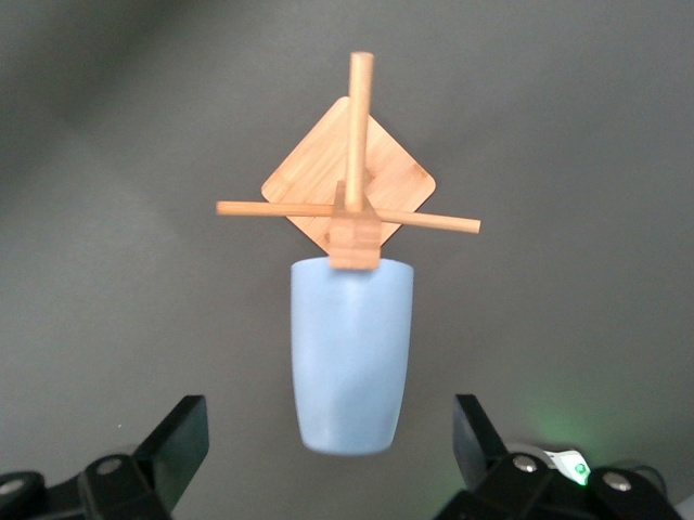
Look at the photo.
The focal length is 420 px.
[request] Work out whether the spot at (295, 229) or the spot at (321, 315) is the more distant one.
[reply] the spot at (295, 229)
[request] Work out whether the spot at (298, 341) or the spot at (521, 304) is the more distant one.
[reply] the spot at (521, 304)
[request] Determine whether the spot at (77, 18) is located at a distance greater than 1.1 metres from the camera. (Y/N)
[reply] N
[request] Where along the depth axis is the spot at (261, 59), counting from the camera?
[reply] around 0.493 metres
[request] What is the true 3D distance from the spot at (59, 164) to the spot at (295, 229)?
[reply] around 0.303 metres
